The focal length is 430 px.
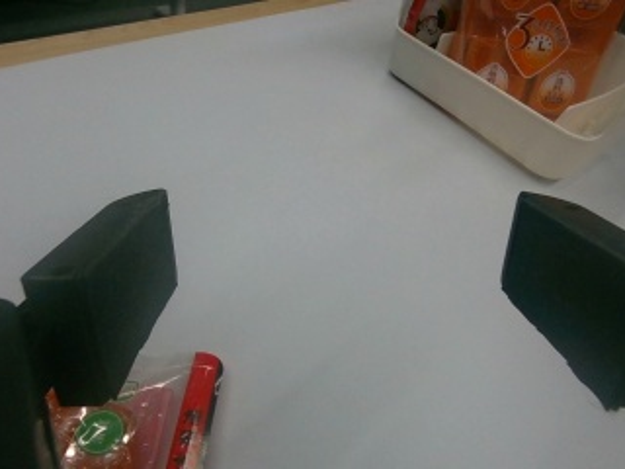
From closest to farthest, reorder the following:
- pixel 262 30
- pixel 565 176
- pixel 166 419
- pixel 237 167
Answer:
pixel 166 419 → pixel 237 167 → pixel 565 176 → pixel 262 30

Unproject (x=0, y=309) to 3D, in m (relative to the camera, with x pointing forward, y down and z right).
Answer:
(0.064, 0.011, -0.047)

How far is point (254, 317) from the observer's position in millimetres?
236

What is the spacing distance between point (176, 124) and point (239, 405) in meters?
0.229

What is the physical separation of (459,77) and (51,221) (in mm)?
345

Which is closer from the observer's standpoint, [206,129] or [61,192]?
[61,192]

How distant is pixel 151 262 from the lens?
87 mm

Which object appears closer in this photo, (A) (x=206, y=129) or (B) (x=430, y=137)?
(A) (x=206, y=129)

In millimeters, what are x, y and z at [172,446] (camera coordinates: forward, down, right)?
(175, 88, -58)

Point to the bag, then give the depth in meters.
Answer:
[524, 38], 0.375 meters

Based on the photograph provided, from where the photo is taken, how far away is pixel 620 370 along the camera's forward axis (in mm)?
71

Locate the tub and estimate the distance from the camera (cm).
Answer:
(532,126), 34.9 cm

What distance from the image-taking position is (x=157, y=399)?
0.620 feet

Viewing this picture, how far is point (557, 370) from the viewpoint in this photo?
249mm

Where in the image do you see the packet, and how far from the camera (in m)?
(147, 419), 0.181 m

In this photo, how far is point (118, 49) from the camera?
0.396 meters

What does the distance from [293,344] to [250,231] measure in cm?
8.4

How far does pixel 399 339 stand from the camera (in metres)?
0.244

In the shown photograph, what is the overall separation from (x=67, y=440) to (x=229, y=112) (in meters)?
0.270

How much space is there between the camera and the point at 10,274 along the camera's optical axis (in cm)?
22.7
